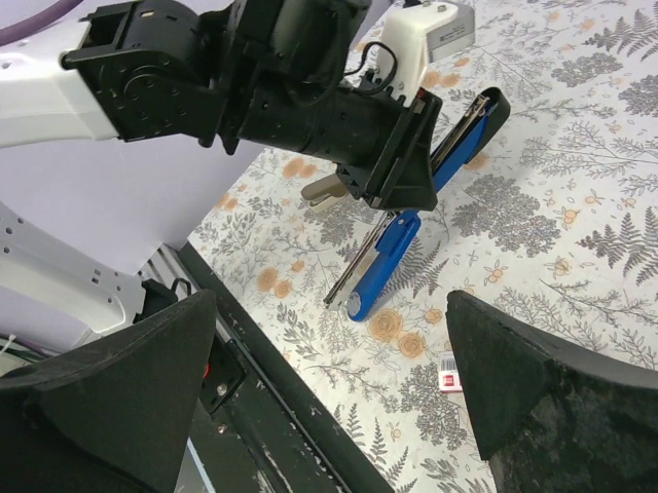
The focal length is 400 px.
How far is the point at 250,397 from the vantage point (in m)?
0.508

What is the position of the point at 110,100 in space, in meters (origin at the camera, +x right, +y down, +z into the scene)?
(-0.130, -0.089, 0.234)

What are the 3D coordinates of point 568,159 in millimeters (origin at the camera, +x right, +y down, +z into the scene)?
(263, -102, 446)

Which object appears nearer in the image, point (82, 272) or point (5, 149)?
point (82, 272)

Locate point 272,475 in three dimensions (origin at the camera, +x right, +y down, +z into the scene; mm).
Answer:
(-66, 247, 440)

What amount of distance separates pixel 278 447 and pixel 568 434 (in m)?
0.437

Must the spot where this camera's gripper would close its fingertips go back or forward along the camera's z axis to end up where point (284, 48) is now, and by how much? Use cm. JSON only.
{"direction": "forward", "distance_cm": 8.4}

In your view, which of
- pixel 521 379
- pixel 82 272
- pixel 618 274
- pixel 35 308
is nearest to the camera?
pixel 521 379

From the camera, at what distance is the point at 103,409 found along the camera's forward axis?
0.254 feet

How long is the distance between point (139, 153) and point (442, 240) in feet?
1.820

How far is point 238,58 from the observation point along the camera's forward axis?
0.234 metres

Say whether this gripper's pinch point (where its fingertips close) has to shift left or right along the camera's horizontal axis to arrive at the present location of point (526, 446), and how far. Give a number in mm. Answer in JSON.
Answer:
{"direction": "right", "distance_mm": 44}

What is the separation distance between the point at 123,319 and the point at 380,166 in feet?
1.103

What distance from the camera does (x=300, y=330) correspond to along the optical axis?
0.522 m

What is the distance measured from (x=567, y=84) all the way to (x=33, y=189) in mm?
797

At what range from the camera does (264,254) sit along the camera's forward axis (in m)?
0.634

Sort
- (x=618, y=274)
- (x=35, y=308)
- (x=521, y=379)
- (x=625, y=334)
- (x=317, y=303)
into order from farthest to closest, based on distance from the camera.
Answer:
(x=35, y=308) > (x=317, y=303) > (x=618, y=274) > (x=625, y=334) > (x=521, y=379)

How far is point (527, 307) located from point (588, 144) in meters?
0.205

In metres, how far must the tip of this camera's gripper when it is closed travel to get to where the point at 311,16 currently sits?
0.164

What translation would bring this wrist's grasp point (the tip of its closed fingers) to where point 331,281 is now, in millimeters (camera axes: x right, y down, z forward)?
(-1, 22, 386)

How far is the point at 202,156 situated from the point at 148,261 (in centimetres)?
23.7

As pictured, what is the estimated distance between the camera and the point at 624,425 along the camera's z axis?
5.9 centimetres

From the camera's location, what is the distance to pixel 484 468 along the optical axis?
0.343 meters

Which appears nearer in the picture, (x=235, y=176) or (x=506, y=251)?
(x=506, y=251)

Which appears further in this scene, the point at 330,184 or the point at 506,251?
the point at 330,184

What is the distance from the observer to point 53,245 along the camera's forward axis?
39.4 centimetres

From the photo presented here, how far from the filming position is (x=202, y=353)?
134 mm
